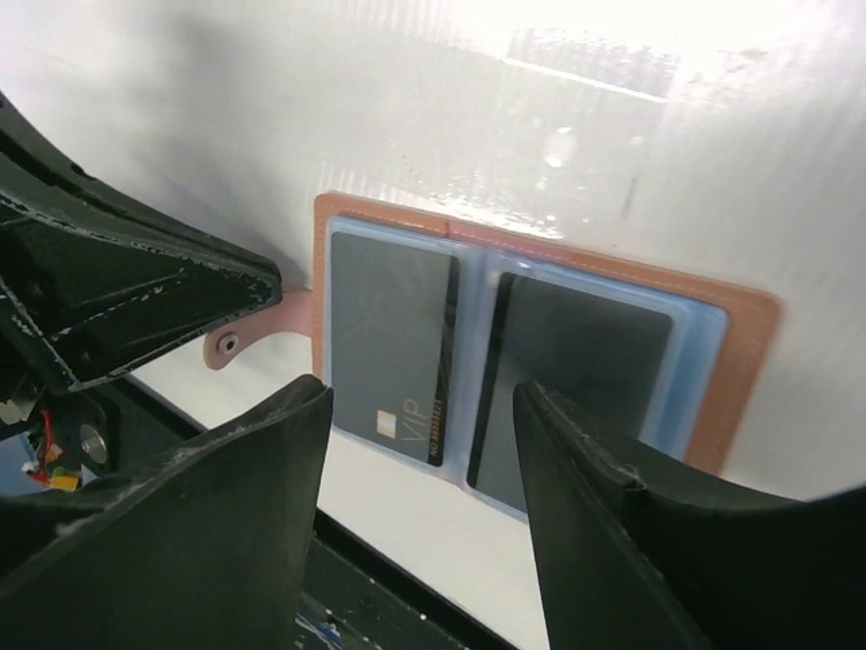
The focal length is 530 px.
Relative to the TCP, is the black VIP card seen at (393, 290) off to the right?

No

Along the approach vector, what's the offset from the TCP to the black VIP card seen at (393, 290), in meters?

0.051

